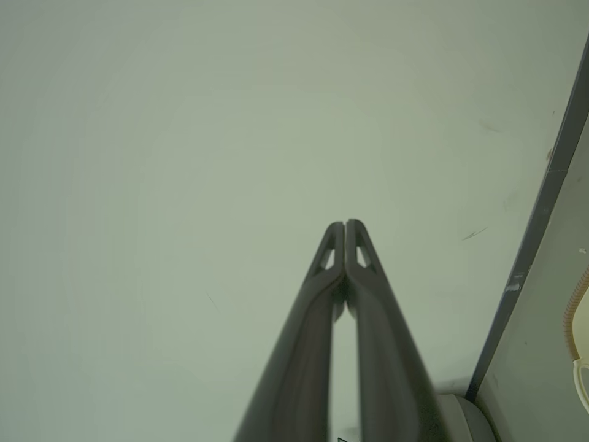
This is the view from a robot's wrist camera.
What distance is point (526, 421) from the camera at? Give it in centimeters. 76.7 centimeters
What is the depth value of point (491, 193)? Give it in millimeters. 581 millimeters
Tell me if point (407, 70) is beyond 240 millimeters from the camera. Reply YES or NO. YES
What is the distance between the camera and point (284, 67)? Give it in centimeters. 45.7 centimeters
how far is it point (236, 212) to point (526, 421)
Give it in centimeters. 95.8 centimeters
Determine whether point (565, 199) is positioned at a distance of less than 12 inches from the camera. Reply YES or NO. NO
